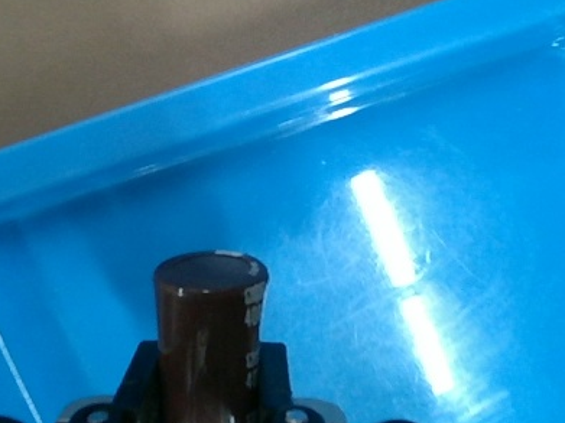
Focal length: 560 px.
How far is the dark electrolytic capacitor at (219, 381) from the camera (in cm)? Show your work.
Physical size ~ 2.4 cm
Opposite edges: (162, 381), (256, 381)
Apparent size = 256 - 162 = 94 px
Depth = focal length * physical size / apparent size = 560 * 2.4 / 94 = 14.3 cm
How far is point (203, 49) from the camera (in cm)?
17.5
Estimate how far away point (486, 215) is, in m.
0.187
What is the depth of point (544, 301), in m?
0.195
